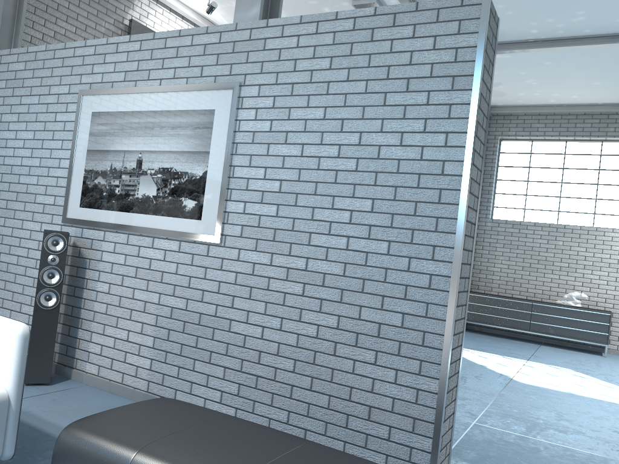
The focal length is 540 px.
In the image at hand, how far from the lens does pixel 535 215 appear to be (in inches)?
372

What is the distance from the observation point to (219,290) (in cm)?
329

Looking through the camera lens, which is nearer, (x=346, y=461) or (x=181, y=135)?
(x=346, y=461)

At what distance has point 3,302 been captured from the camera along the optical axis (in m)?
4.29

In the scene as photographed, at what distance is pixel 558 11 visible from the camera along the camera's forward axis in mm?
5830

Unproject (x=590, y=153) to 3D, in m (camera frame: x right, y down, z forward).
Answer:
(4.77, -1.34, 9.11)

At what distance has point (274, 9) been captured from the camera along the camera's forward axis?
3.55 metres

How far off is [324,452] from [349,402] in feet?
2.32

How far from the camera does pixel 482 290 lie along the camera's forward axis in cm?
958

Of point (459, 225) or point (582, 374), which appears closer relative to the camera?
point (459, 225)

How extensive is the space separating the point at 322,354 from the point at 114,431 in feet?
3.85

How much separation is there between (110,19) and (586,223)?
788 centimetres

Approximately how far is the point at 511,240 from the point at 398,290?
7.35 m

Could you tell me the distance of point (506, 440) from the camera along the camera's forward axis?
365 centimetres

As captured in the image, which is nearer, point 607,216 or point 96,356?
point 96,356

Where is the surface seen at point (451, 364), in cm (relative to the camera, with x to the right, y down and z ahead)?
(71, 66, 268)

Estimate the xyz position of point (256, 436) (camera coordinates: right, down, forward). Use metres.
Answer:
(-0.22, 0.84, 2.21)

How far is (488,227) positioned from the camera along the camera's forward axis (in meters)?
9.62

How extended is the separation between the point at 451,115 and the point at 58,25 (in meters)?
4.61

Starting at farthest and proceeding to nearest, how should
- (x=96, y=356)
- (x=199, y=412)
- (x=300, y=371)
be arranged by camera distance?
(x=96, y=356)
(x=300, y=371)
(x=199, y=412)

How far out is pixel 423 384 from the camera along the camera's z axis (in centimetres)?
266

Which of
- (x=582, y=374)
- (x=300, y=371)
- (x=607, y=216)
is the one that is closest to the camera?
(x=300, y=371)

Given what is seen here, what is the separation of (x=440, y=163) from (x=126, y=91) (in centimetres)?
233
